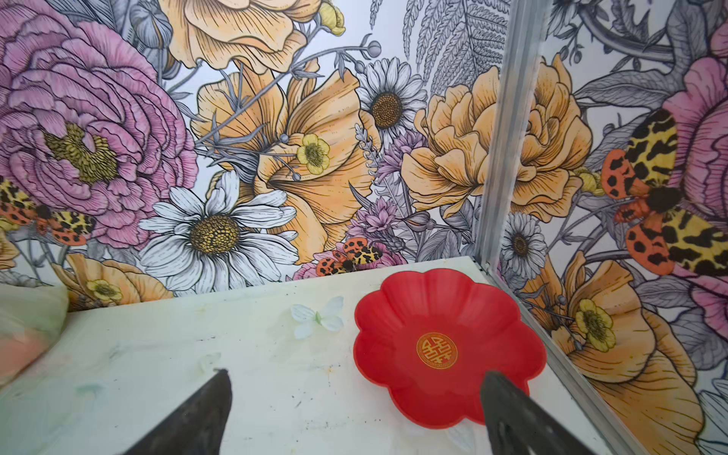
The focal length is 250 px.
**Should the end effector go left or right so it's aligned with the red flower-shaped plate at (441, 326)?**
right

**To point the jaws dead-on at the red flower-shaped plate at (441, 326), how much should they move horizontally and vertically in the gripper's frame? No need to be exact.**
It's 14 cm right and 22 cm down in the gripper's frame.

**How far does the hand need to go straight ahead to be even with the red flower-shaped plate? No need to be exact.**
Close to 26 cm.

